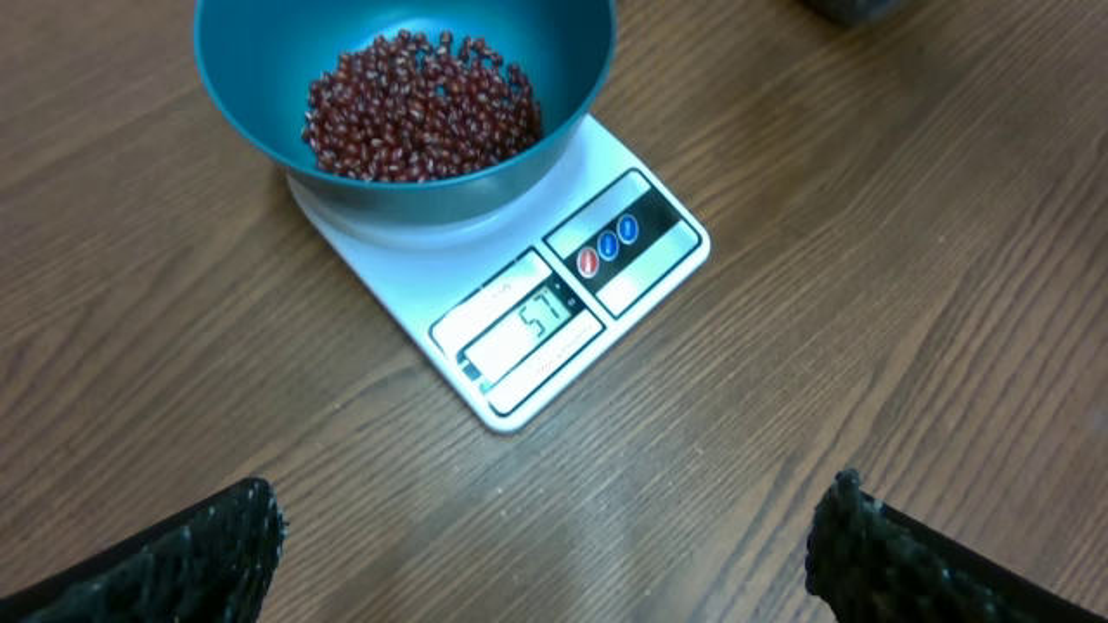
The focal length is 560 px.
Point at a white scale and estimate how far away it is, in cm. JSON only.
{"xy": [513, 288], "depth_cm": 27.4}
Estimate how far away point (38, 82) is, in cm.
32.2
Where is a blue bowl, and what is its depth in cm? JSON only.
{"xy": [270, 42], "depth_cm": 25.7}
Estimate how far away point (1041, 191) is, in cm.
34.0
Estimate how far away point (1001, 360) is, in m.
0.299
